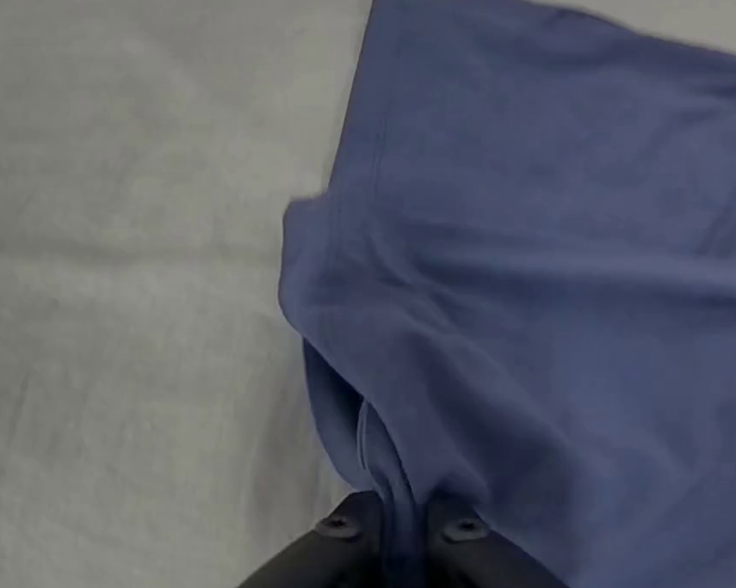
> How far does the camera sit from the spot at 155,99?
23.3cm
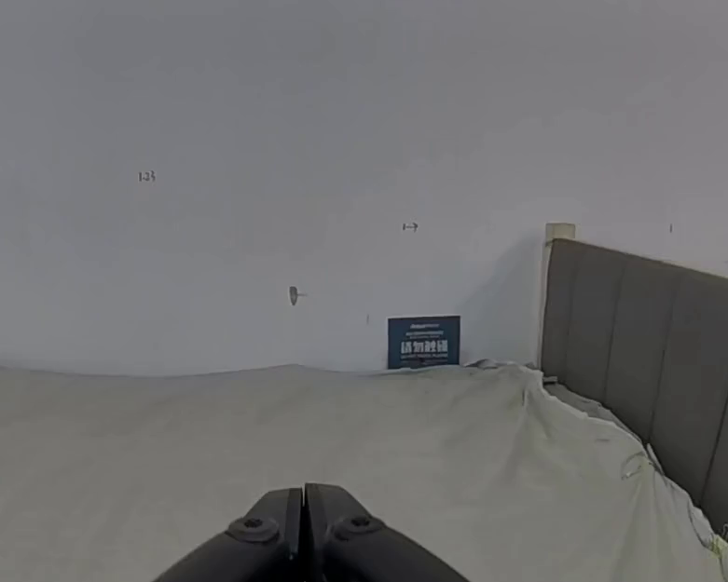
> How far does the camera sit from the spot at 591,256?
98.0cm
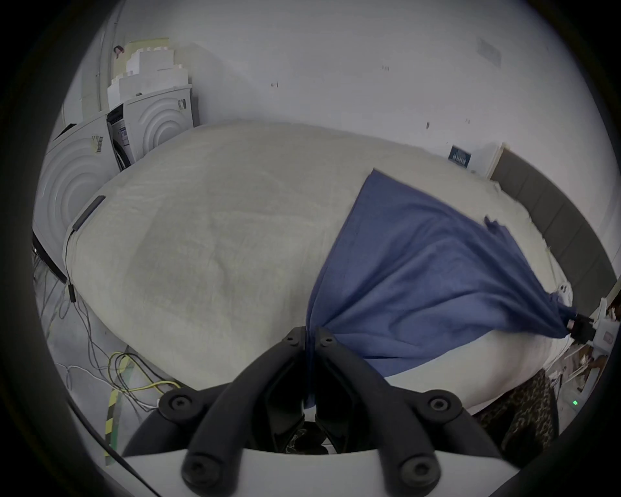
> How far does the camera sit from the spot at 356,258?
25.7cm
